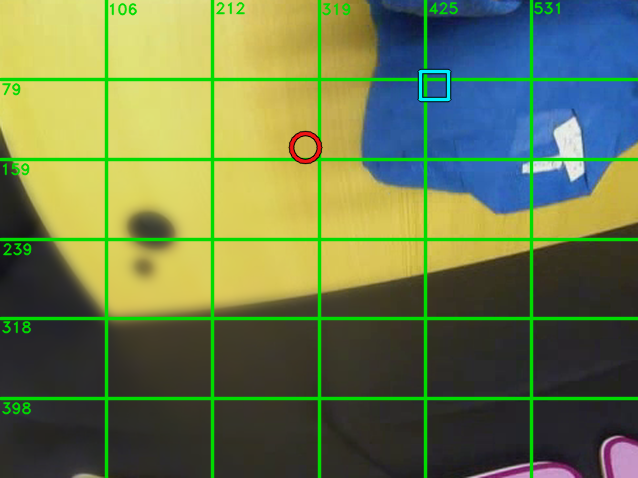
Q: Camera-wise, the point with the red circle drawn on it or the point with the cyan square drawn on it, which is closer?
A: The point with the cyan square drawn on it
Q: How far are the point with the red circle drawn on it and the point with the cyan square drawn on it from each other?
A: 141 mm
